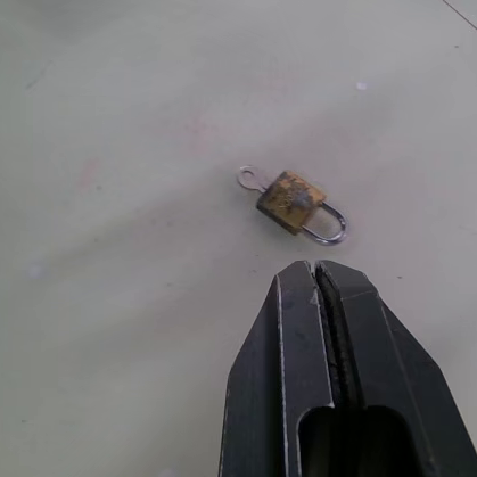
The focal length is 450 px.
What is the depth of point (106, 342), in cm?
16.6
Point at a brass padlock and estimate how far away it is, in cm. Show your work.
Location: (290, 200)
Opposite edges: (242, 169), (344, 237)
Span in pixels = sqrt((344 - 242)^2 + (237 - 169)^2) = 123 px
Physical span: about 5.7 cm
Distance from the camera = focal length * physical span / span in pixels = 450 * 5.7 / 123 = 20.9 cm
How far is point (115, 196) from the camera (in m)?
0.197
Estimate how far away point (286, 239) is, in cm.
19.6
